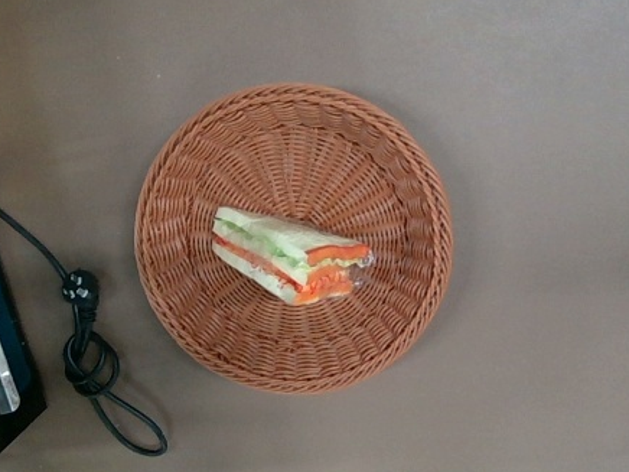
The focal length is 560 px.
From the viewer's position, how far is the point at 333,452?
0.609m

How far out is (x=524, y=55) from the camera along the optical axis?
0.526 m

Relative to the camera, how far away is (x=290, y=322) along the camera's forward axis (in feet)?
1.864

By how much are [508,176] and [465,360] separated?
0.192m

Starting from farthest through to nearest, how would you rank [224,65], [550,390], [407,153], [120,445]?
[120,445]
[550,390]
[224,65]
[407,153]

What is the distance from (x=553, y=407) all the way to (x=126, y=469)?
48.2 centimetres

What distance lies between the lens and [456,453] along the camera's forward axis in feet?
1.970

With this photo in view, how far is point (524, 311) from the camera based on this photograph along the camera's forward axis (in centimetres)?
56.8

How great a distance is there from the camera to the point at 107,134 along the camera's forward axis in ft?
1.845

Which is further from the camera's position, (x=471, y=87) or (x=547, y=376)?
(x=547, y=376)

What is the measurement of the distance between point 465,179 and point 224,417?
36.0 cm

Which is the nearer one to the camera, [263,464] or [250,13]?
[250,13]

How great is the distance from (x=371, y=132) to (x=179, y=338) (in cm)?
26.7

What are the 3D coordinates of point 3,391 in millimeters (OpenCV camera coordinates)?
(-299, 150, 522)

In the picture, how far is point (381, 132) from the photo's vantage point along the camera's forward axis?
0.502 metres

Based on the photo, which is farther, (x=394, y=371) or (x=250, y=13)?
(x=394, y=371)

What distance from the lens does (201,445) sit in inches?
24.32

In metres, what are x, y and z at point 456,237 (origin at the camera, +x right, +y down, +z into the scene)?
(0.141, 0.002, 0.558)

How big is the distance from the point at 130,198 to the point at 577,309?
1.536 ft

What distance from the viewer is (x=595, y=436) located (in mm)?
587

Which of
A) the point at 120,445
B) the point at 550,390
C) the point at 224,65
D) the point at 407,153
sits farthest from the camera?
the point at 120,445

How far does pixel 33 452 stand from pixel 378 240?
0.472 m

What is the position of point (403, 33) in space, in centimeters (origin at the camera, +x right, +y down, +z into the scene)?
(8.2, -18.6, 52.9)
